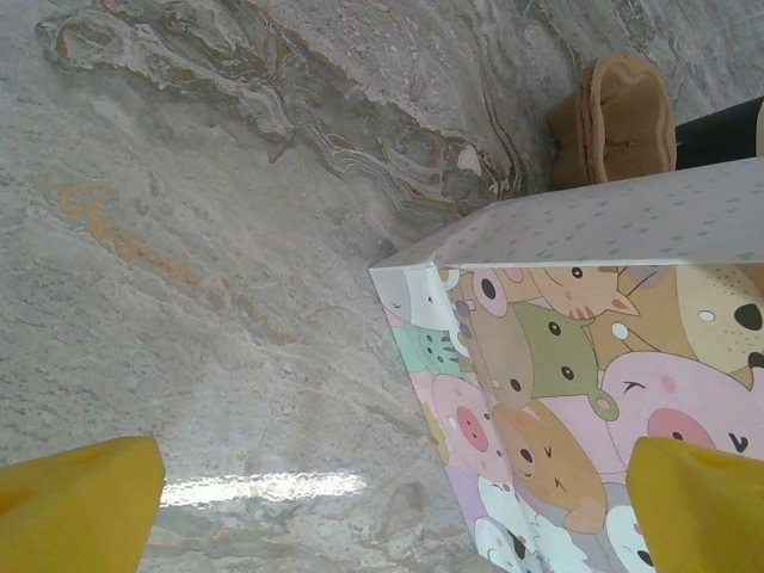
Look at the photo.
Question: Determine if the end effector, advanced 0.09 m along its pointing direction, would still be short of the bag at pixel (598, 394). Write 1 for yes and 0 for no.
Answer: 0

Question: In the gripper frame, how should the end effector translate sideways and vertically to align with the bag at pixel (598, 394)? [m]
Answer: right 0.075, down 0.037

